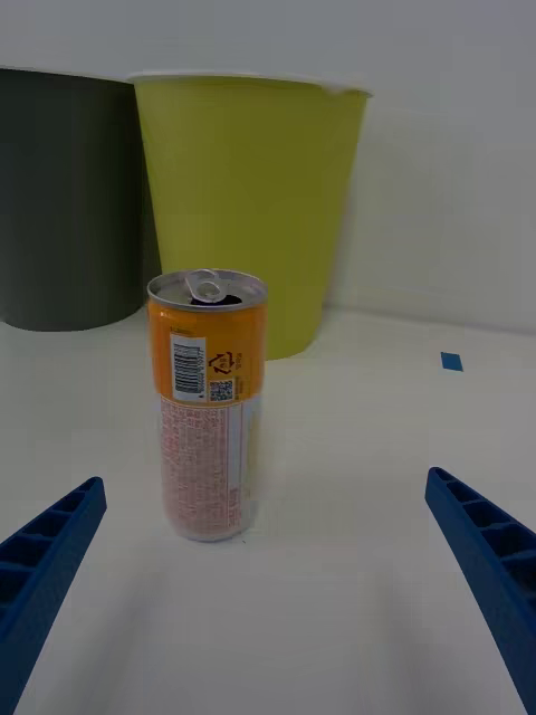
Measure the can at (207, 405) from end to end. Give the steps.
Physical size ≈ 13.7 cm
Edge pixels: (207, 269), (207, 540)
Size in the image = 540 - 269 = 271 px
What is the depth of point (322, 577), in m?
0.22
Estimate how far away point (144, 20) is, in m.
0.47
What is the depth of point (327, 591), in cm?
20.8
